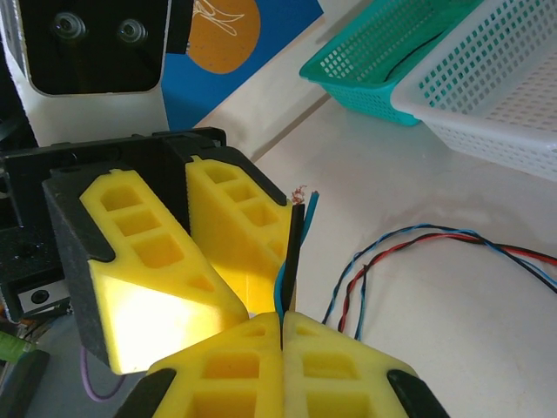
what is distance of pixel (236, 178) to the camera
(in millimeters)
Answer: The camera is 127 millimetres from pixel (236, 178).
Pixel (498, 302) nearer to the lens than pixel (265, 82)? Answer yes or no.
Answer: Yes.
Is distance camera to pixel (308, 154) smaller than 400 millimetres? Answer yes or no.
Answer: No.
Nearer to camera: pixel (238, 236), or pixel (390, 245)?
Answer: pixel (238, 236)
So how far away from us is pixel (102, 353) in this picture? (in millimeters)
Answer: 93 millimetres or so.
